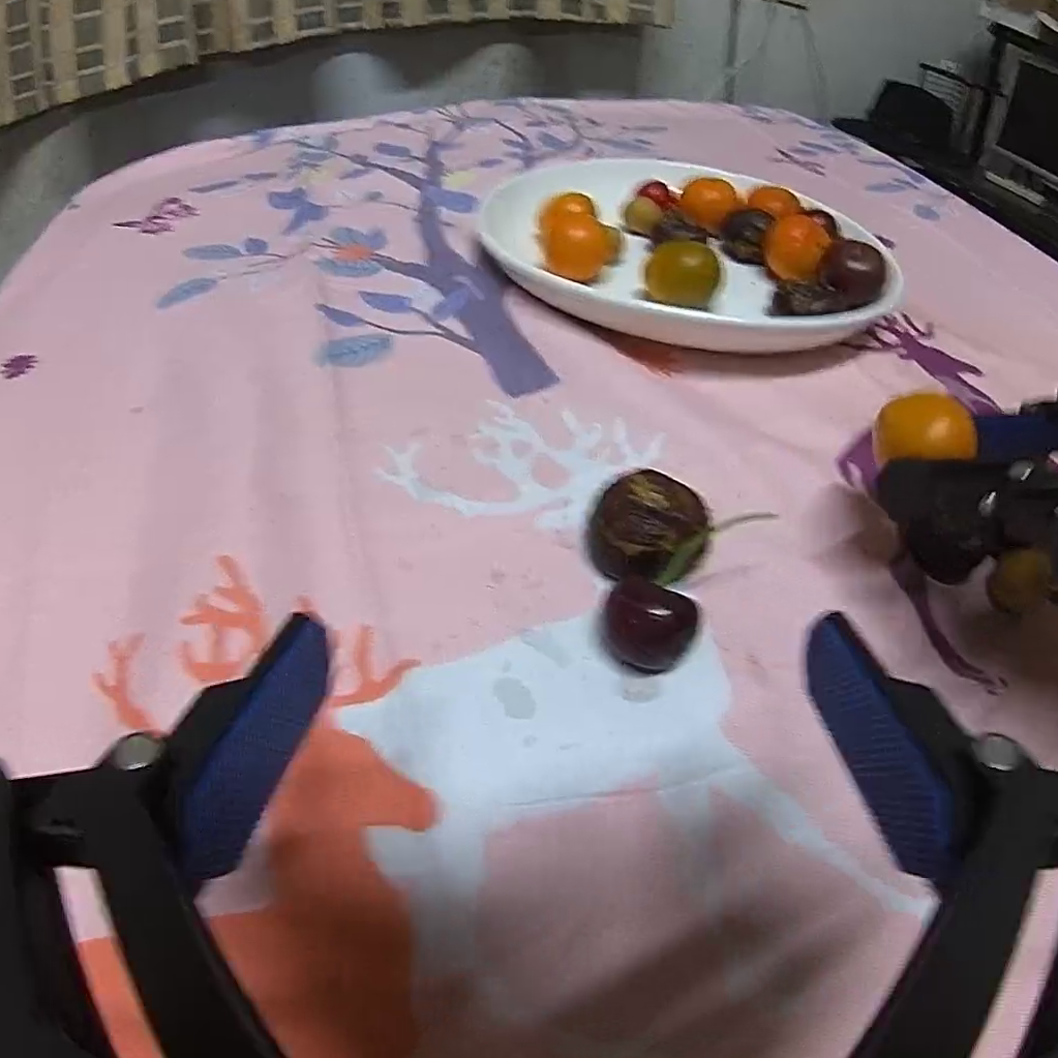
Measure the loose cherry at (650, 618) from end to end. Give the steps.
Real span ≈ 2.5 cm
Endpoints: (630, 667), (663, 587)
Apparent span = √((663 − 630)² + (667 − 587)²) = 87 px
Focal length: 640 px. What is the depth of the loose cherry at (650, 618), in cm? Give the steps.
Distance = focal length × real span / apparent span = 640 × 2.5 / 87 = 18.4 cm
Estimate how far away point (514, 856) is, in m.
0.134
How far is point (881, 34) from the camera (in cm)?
115.1
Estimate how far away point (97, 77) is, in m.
0.594
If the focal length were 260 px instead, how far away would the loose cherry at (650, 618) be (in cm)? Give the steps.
Distance = focal length × real span / apparent span = 260 × 2.5 / 87 = 7.5 cm
